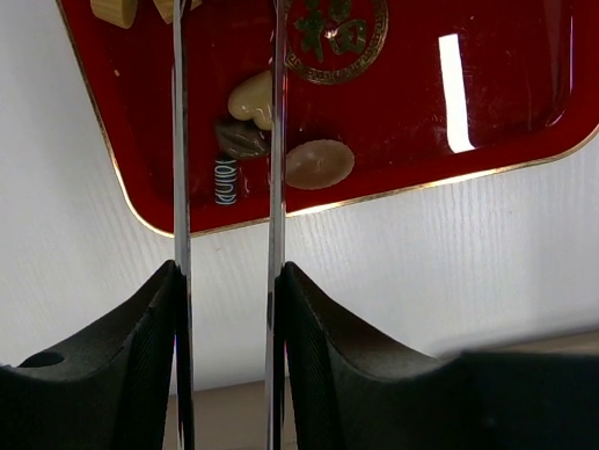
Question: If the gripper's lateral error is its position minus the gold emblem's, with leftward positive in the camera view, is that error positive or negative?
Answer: Positive

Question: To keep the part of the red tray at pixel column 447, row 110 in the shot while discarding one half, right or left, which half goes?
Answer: Left

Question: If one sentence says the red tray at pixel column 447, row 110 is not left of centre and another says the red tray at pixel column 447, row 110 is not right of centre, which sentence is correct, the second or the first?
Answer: The first

